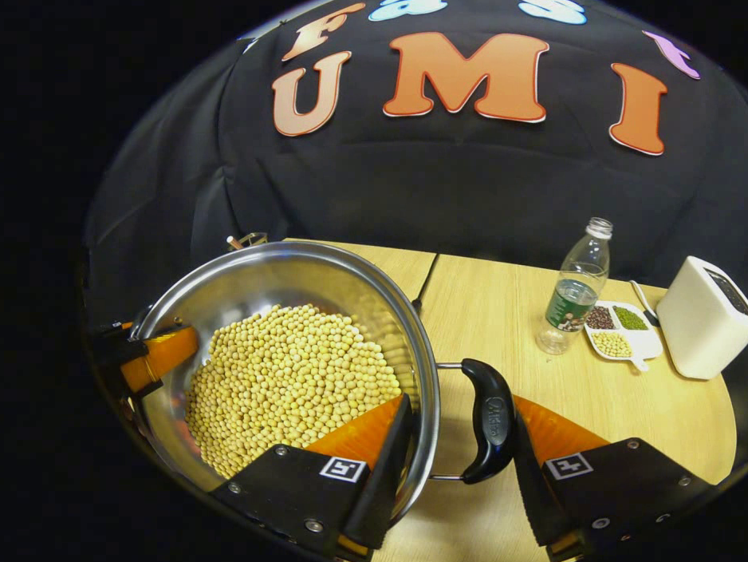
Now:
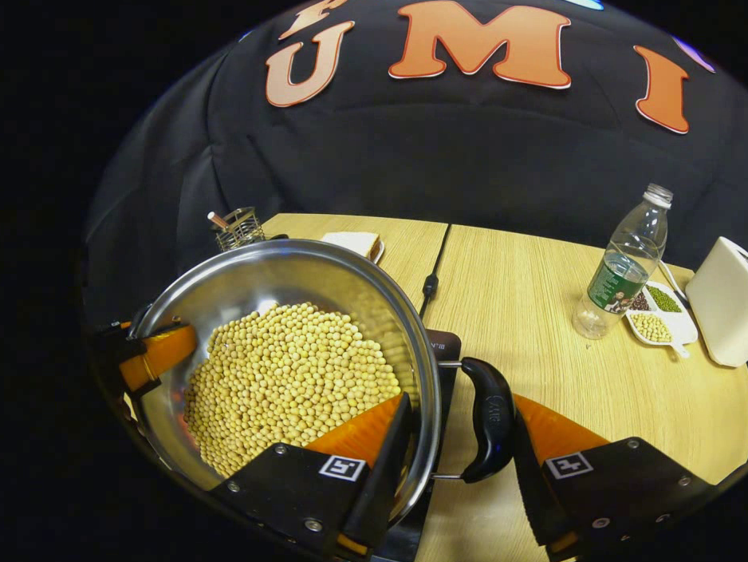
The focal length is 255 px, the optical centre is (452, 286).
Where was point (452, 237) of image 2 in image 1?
[438, 266]
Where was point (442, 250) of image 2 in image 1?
[428, 277]
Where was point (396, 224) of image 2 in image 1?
[391, 254]
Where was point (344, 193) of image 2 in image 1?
[346, 222]
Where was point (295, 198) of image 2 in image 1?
[301, 224]
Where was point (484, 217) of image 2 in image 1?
[469, 246]
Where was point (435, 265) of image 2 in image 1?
[421, 291]
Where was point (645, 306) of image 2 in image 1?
[609, 325]
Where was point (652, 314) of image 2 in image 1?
[614, 332]
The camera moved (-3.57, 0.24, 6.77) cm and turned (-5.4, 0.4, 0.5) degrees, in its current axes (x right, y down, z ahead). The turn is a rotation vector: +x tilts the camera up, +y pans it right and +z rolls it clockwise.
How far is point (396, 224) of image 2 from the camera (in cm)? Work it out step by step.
In image 1: (391, 254)
Lens distortion: too large to triangulate
Depth by eye: about 52.0 cm
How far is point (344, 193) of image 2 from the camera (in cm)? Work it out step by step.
In image 1: (346, 222)
Lens distortion: too large to triangulate
Depth by eye: about 55.5 cm
